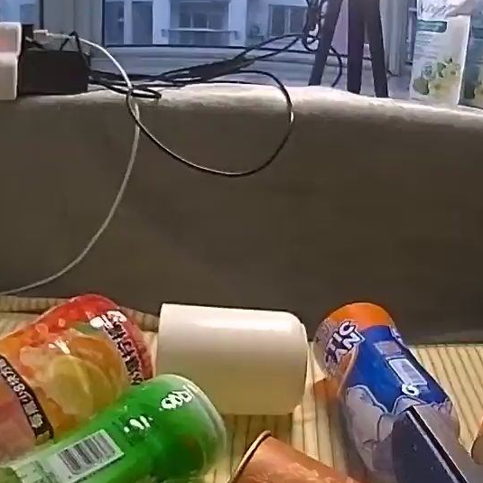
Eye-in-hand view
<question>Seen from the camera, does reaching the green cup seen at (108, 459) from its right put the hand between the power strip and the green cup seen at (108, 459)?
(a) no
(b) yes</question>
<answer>(a)</answer>
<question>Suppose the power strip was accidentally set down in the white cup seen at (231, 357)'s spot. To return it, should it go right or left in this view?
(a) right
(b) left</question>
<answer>(b)</answer>
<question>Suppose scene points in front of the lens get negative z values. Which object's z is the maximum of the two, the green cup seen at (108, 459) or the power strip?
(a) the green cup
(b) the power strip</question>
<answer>(a)</answer>
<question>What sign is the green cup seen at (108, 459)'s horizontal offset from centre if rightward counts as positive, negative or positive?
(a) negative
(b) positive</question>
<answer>(a)</answer>
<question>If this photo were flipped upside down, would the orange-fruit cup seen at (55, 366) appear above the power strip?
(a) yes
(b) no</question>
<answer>(a)</answer>
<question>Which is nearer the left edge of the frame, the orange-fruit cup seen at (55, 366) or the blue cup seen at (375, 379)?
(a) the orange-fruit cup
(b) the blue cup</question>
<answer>(a)</answer>
